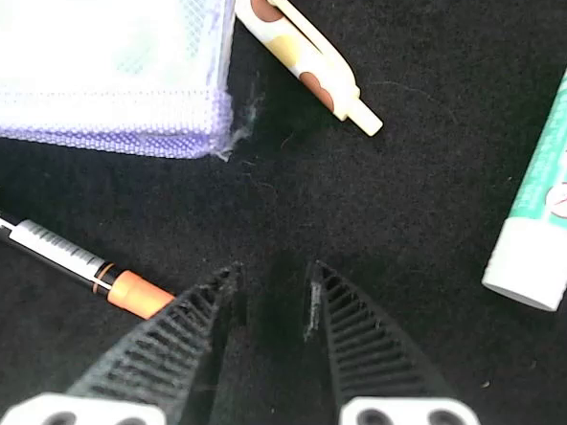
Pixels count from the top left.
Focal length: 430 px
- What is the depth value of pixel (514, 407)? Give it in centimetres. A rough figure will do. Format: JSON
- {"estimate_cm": 14}
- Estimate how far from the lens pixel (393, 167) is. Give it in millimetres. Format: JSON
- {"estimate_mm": 145}
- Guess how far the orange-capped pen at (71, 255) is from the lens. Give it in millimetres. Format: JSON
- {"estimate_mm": 134}
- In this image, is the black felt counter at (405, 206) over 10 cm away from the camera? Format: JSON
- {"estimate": true}
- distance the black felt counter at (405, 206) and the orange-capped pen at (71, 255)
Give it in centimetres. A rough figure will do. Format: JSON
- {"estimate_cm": 11}
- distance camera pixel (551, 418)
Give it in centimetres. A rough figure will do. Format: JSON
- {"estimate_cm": 14}
